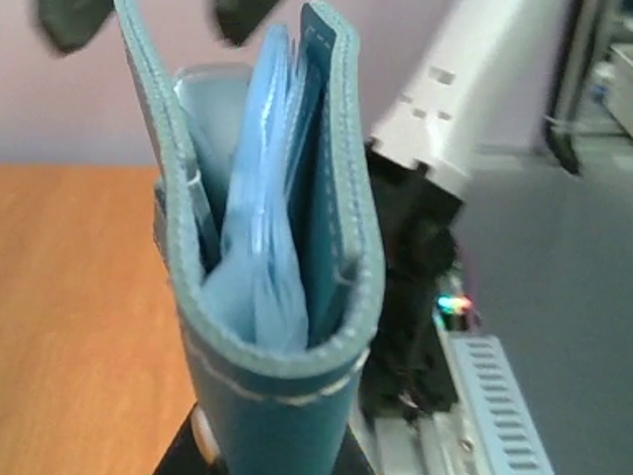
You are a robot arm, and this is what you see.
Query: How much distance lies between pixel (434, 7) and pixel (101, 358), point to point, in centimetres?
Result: 50.4
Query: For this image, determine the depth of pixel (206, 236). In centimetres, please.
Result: 6.1
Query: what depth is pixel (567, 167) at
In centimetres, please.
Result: 77.1
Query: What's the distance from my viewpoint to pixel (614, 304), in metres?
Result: 0.582
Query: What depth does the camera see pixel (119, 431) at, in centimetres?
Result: 44.3
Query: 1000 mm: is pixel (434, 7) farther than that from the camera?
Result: no
